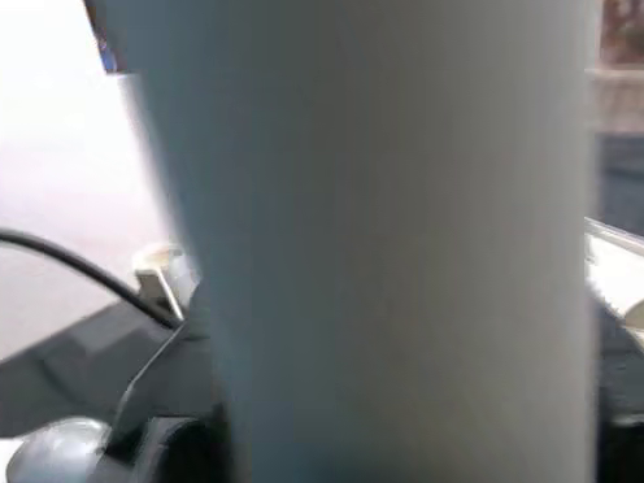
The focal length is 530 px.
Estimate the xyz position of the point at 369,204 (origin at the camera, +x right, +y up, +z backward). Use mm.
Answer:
(5, 4, -51)

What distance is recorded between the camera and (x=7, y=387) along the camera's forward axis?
40.4 cm

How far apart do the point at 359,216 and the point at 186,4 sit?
0.025 meters

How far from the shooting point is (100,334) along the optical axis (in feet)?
1.484

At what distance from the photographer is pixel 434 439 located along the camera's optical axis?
6.2cm

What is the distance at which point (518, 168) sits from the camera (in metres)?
0.050

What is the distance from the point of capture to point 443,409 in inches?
2.38

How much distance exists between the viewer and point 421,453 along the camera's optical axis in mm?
64

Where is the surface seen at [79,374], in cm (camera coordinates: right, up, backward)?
(-18.1, -9.9, -40.6)

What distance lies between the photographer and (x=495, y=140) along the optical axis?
48 millimetres

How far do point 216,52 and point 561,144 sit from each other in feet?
0.114

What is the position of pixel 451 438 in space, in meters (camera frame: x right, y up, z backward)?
(0.015, -0.023, -0.062)

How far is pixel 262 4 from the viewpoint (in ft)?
0.145

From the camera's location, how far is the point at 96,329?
459 mm
